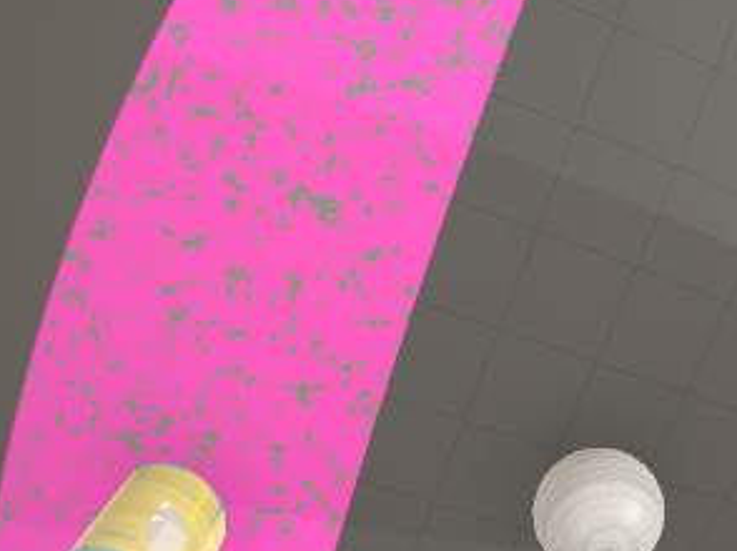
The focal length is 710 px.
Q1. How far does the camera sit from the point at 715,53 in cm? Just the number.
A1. 24

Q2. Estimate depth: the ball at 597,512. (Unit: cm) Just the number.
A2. 24

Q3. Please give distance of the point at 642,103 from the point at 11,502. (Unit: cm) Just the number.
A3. 35

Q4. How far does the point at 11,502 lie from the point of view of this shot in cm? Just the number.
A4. 33

